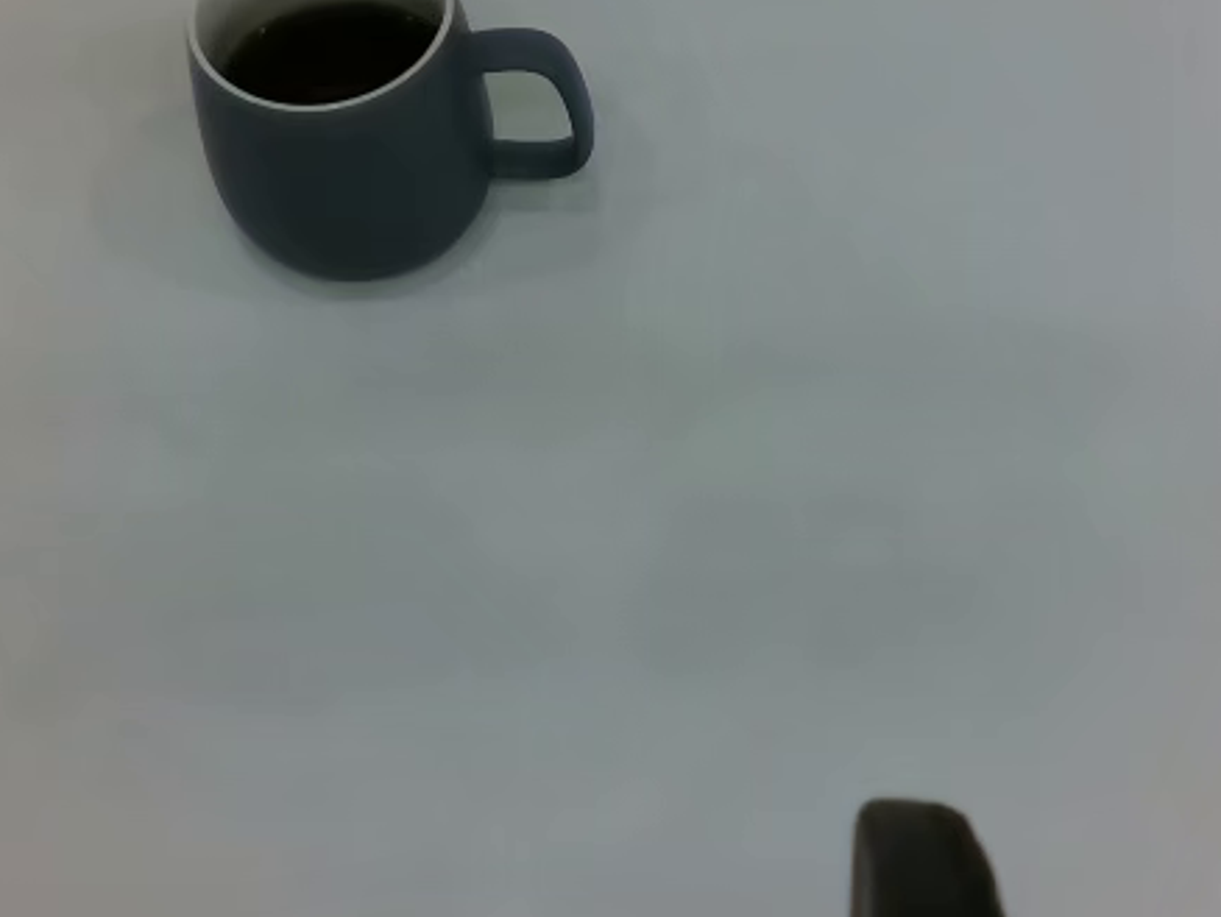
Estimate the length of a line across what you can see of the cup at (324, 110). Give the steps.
Actual span ~ 9.5 cm
Endpoints: (215, 178), (466, 22)
Span in the image = sqrt((466 - 215)**2 + (178 - 22)**2) = 296 px
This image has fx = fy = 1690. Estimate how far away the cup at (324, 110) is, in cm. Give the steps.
Depth = focal length * actual span / span in the image = 1690 * 9.5 / 296 = 54.2 cm
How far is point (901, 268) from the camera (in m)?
0.57
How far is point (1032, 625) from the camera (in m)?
0.51
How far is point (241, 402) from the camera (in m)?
0.55
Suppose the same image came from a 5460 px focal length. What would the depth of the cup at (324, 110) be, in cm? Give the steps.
Depth = focal length * actual span / span in the image = 5460 * 9.5 / 296 = 175.2 cm
